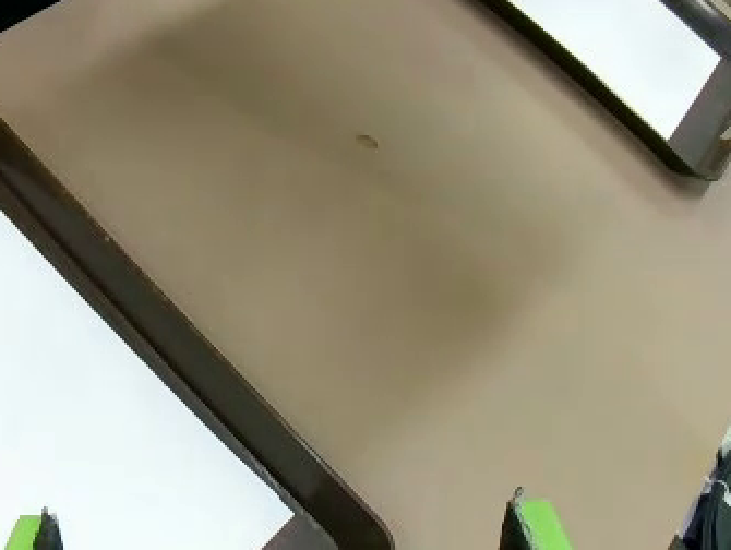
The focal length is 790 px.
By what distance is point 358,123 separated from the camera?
58.3cm

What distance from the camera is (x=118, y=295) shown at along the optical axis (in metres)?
0.445

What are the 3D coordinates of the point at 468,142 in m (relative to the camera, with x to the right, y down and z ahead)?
(0.081, -0.103, 0.610)

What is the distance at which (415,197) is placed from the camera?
56.7cm

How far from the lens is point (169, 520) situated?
40.1cm

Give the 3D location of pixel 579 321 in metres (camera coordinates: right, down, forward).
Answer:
(0.158, 0.034, 0.567)

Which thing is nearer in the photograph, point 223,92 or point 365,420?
point 365,420

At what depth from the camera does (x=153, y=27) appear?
22.12 inches

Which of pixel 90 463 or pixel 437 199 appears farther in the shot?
pixel 437 199

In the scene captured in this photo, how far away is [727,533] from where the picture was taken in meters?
0.681

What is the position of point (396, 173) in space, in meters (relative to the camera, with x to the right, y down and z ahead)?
(0.023, -0.074, 0.571)

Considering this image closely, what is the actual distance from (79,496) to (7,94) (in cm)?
28.1

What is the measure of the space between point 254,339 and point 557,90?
0.375 meters

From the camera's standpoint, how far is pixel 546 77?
26.93 inches

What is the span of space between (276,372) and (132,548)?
138 mm

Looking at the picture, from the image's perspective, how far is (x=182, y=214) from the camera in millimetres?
496

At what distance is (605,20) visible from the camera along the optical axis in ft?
2.481

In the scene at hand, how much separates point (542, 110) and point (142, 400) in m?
0.420

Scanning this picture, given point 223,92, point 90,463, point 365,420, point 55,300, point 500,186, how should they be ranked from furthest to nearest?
point 500,186
point 223,92
point 365,420
point 55,300
point 90,463

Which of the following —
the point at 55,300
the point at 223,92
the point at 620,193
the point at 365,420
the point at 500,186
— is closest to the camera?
the point at 55,300

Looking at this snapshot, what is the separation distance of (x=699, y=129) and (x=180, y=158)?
0.507 metres

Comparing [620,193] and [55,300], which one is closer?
[55,300]

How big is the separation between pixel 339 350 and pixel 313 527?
11.4 centimetres
